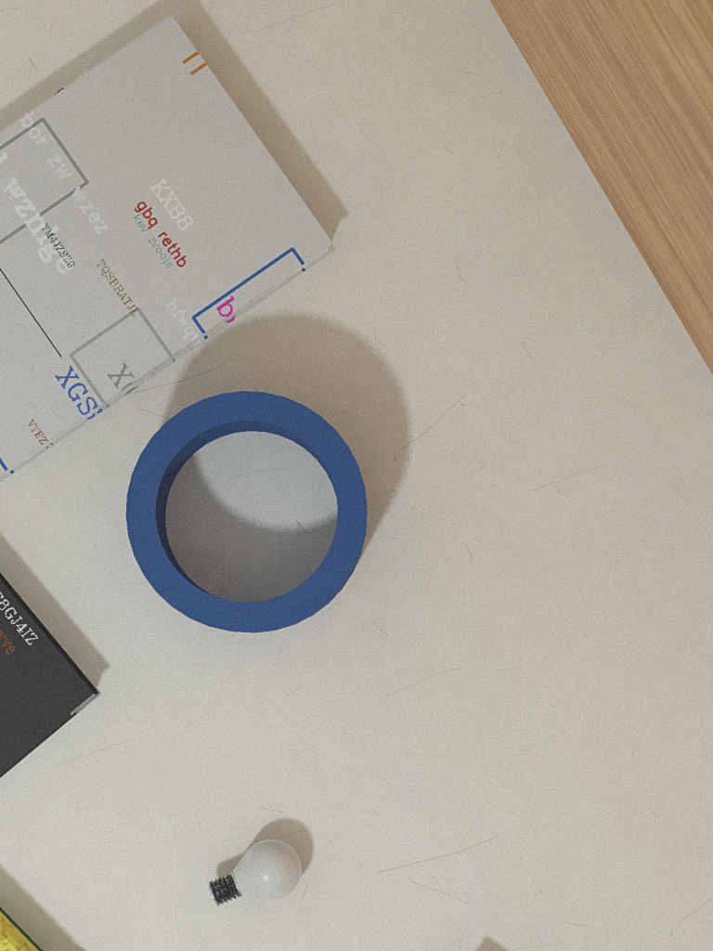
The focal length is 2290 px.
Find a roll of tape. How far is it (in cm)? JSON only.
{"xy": [192, 438], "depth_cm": 95.8}
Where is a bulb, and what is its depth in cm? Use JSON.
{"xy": [260, 874], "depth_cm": 96.7}
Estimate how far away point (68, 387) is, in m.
0.99
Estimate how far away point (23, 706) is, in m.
0.98
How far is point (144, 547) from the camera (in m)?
0.95
